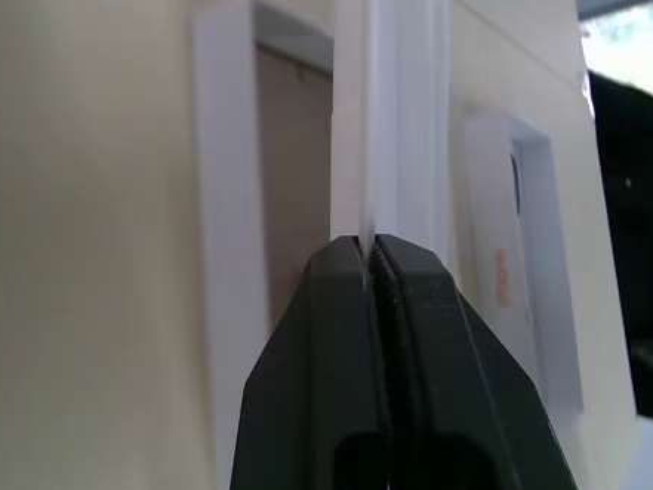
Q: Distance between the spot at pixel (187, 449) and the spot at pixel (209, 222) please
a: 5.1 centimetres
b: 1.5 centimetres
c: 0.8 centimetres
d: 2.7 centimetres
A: a: 5.1 centimetres
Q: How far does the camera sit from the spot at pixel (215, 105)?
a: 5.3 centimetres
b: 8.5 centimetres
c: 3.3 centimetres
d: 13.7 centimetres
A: d: 13.7 centimetres
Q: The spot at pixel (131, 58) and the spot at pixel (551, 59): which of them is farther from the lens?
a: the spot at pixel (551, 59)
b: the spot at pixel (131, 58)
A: a: the spot at pixel (551, 59)
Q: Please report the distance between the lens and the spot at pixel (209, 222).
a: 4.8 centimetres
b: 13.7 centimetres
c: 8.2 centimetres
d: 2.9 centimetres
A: b: 13.7 centimetres
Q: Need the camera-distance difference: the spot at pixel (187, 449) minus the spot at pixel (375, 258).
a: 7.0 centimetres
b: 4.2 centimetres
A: b: 4.2 centimetres
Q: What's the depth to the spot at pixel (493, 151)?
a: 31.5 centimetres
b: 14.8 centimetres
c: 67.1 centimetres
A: a: 31.5 centimetres
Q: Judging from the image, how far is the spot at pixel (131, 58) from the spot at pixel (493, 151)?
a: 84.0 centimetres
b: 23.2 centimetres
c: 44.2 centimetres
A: b: 23.2 centimetres
